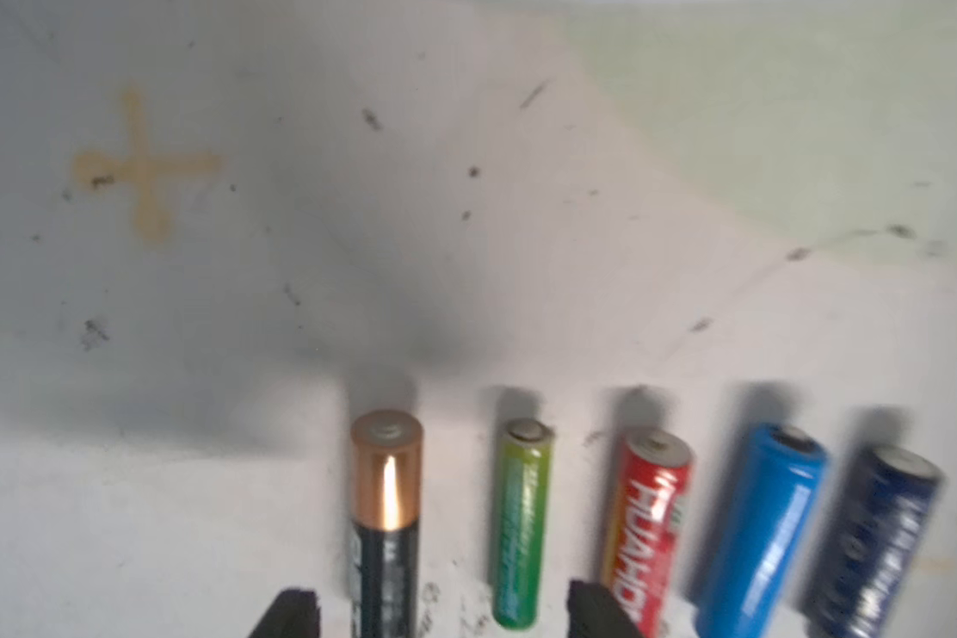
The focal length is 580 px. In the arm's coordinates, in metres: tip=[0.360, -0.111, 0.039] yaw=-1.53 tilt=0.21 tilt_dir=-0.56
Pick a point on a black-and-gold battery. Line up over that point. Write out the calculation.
Black-and-gold battery: at (385, 538)
Going straight down, the gripper lands at: (428, 481)
Offset right in the picture ~ -0.009 m
Offset up in the picture ~ -0.002 m
Picture right, in the arm's axes = (cos(yaw), sin(yaw)) = (cos(-1.53), sin(-1.53)) = (0.041, -0.999)
Picture up, in the arm's axes = (-sin(yaw), cos(yaw)) = (0.999, 0.041)
Move = offset right * picture right + offset up * picture up = -0.009 * (0.041, -0.999) + (-0.002) * (0.999, 0.041) = (-0.002, 0.009) m
New position = tip + move = (0.360, -0.111) + (-0.002, 0.009) = (0.358, -0.102) m
Distance to move = sqrt((-0.002)**2 + 0.009**2) = 0.009 m
Lined up to begin with (within 0.02 m)? 0.009 < 0.02, so yes
